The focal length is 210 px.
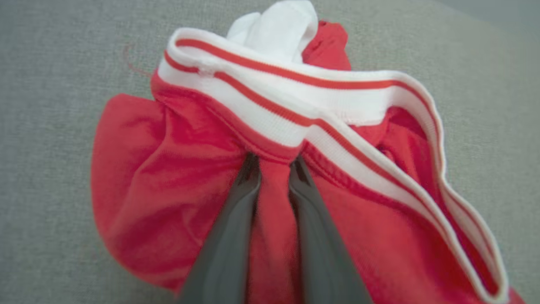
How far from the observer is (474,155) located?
0.146 metres

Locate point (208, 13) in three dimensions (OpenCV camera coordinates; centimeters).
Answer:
(-3.6, -8.1, 11.8)

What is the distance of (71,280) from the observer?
8.9cm

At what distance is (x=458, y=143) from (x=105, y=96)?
0.217 meters

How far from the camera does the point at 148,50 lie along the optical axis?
0.107 meters

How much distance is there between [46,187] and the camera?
0.091 meters

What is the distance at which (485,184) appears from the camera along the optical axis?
145 millimetres

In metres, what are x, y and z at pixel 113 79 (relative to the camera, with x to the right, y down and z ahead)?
(-0.079, -0.037, 0.102)

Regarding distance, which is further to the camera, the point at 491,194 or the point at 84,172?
the point at 491,194

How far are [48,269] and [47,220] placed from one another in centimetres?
2.2

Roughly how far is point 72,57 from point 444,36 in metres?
0.251

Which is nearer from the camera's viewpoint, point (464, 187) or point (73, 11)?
point (73, 11)

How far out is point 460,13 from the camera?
0.174 m

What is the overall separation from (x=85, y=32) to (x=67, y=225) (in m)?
0.097

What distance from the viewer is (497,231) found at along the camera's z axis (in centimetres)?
14.2

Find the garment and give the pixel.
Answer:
(163, 180)

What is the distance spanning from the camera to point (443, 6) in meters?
0.169
